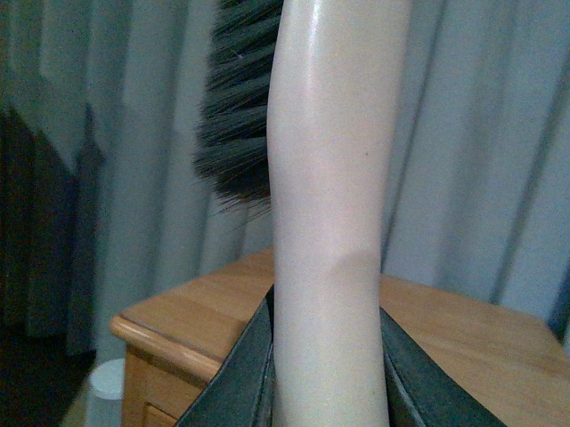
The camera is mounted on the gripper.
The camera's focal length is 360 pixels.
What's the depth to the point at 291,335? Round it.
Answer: ~0.07 metres
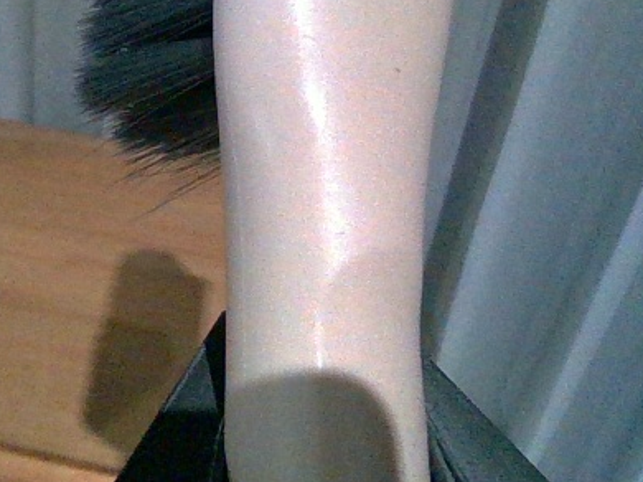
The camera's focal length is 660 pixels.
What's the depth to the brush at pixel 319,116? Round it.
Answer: ~0.07 metres
